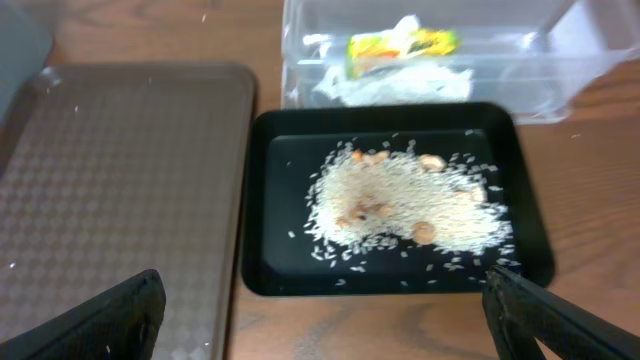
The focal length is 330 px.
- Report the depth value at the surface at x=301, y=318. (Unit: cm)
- Approx. 30.2 cm
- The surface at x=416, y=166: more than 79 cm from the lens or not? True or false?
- False
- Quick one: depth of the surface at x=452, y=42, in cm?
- Approx. 37.6 cm
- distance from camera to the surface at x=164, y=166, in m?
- Approx. 0.366 m
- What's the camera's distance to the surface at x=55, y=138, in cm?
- Approx. 38.6 cm
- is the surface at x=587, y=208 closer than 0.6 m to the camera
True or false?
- True
